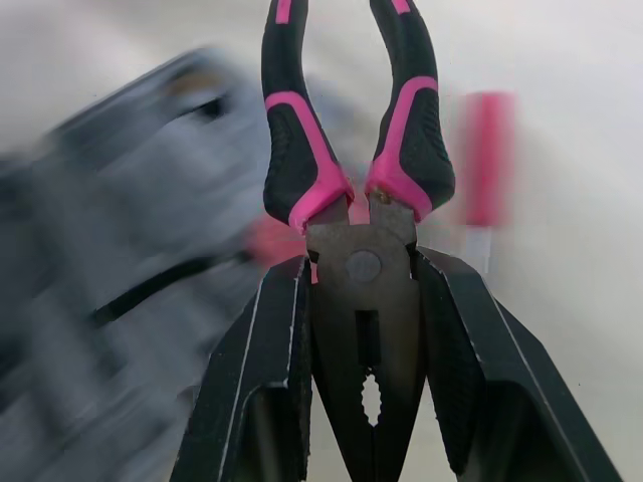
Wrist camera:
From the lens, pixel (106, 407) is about 167 millimeters away.
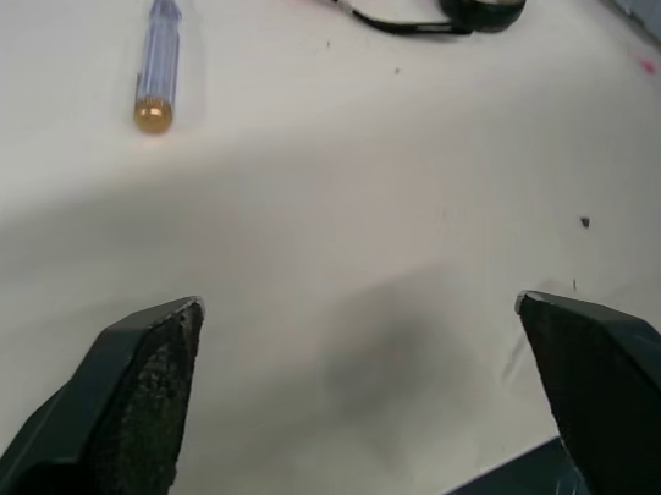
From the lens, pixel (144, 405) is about 69 millimeters away.
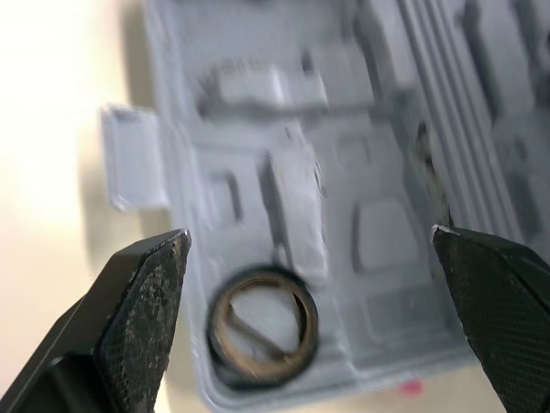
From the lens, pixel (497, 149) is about 157 millimeters away.
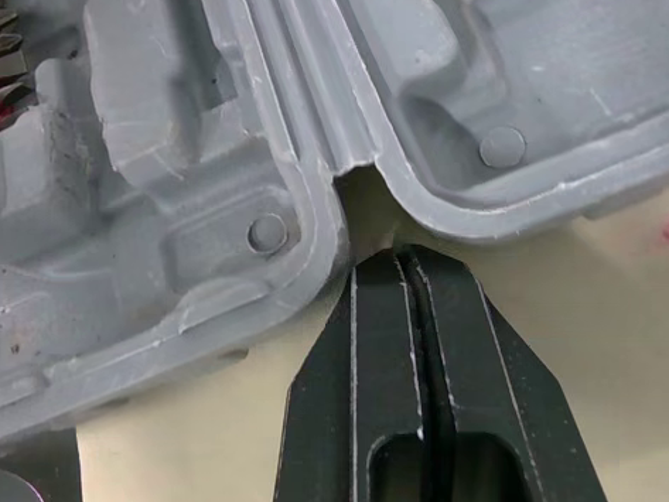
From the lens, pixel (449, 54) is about 90 millimeters away.
